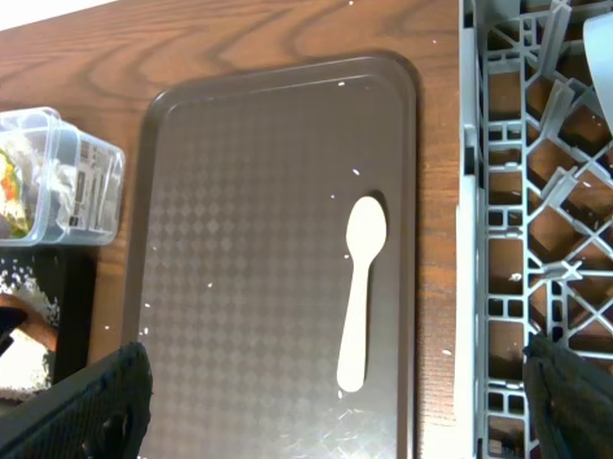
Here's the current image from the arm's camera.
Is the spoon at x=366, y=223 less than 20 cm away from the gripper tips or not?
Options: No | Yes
No
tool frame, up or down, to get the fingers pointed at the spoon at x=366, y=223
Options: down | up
down
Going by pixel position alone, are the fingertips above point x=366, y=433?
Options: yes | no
yes
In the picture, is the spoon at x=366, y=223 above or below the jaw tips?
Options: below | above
above
